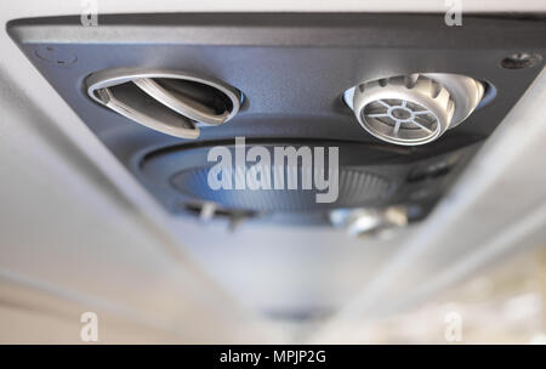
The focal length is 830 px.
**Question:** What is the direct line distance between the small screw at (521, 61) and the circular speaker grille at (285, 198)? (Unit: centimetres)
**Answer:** 15 centimetres

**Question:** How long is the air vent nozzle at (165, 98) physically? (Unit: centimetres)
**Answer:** 6 centimetres

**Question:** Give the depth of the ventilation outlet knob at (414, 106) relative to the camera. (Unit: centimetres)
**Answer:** 30 centimetres

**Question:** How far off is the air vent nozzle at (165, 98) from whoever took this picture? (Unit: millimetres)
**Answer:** 295 millimetres

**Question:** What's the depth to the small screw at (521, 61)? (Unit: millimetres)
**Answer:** 279 millimetres

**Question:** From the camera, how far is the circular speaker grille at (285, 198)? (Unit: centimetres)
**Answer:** 39 centimetres

